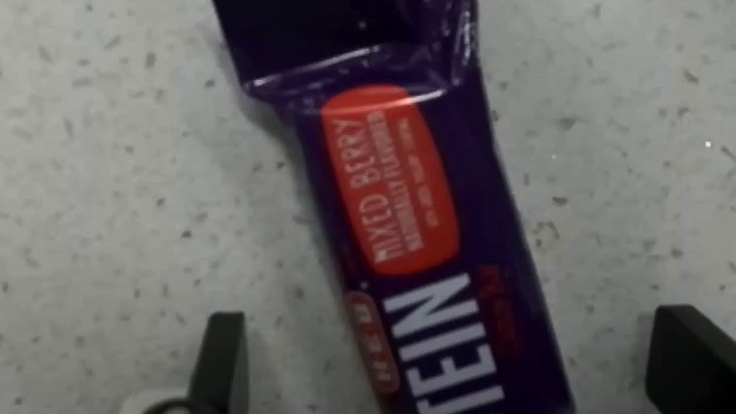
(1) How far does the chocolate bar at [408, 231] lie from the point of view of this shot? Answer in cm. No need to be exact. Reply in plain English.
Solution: I'd estimate 14 cm.
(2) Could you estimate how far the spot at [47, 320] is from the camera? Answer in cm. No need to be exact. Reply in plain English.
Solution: The spot at [47, 320] sits about 16 cm away.
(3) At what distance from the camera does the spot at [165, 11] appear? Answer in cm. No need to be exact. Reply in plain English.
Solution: Depth: 15 cm.
